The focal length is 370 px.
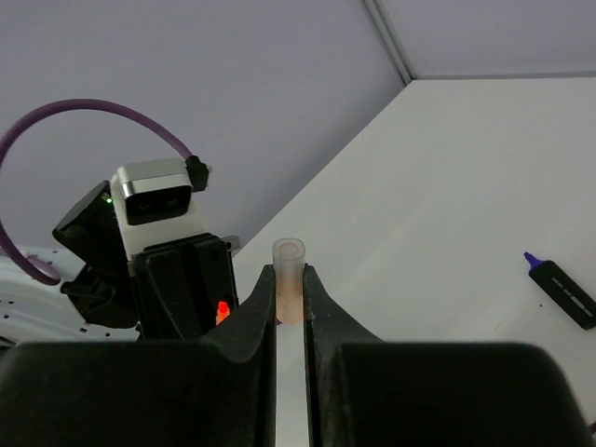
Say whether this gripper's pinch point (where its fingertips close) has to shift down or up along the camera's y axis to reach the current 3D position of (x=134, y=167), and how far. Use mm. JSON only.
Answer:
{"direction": "up", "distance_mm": 56}

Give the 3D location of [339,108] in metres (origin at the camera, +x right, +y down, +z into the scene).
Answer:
(0.101, -0.272, 0.852)

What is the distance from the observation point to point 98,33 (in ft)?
2.031

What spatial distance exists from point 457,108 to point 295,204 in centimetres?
36.6

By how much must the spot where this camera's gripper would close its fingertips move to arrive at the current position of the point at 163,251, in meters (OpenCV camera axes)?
(-0.085, -0.003, 0.089)

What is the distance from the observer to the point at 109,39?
62.9cm

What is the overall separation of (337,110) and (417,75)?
0.216 metres

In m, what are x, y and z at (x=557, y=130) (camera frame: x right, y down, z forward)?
(0.364, -0.131, 0.502)

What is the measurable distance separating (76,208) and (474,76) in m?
0.757

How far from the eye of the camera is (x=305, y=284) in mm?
121

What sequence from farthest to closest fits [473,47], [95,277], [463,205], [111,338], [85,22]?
[473,47], [85,22], [463,205], [111,338], [95,277]

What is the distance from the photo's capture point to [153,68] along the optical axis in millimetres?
670

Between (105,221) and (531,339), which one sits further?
(531,339)

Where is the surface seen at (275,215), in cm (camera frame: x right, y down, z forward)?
(-5.0, -2.1, 87.3)

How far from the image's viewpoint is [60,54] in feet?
1.997

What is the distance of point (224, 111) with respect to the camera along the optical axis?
29.45 inches

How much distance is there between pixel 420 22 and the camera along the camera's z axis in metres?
0.744

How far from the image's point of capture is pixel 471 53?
704 mm

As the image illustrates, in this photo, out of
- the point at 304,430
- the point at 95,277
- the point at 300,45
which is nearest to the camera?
the point at 95,277

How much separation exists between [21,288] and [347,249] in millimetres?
432

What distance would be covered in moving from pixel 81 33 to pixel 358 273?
60.9cm

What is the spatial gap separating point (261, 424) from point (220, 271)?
193 millimetres

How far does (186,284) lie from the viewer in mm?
238

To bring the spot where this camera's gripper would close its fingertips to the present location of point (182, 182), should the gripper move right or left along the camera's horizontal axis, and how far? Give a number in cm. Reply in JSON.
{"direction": "left", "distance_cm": 6.9}

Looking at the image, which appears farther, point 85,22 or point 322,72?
point 322,72

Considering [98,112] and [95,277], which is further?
[98,112]

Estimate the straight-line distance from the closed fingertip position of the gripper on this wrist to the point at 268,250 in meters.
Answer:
0.589
